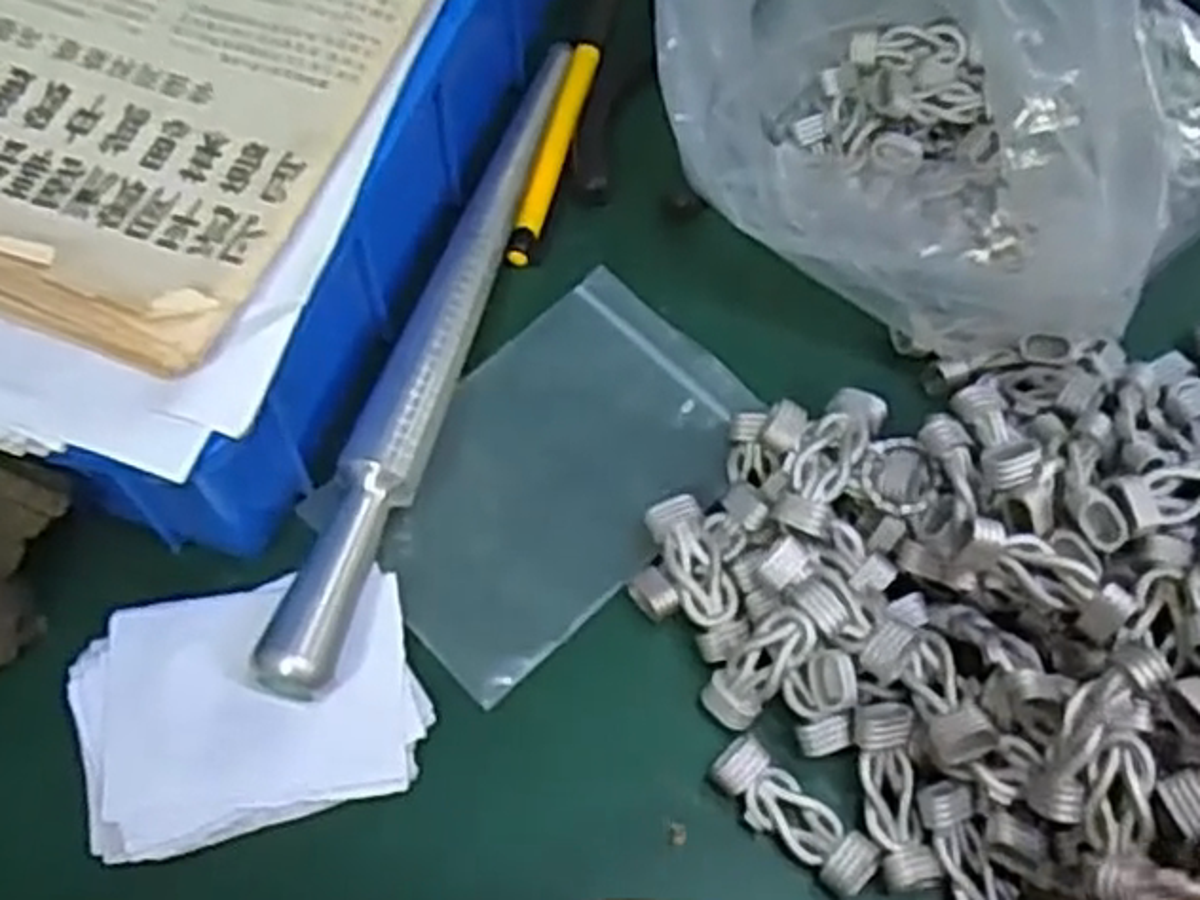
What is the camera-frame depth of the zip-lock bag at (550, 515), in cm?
34.9
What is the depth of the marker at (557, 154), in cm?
39.6
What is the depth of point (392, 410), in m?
0.345
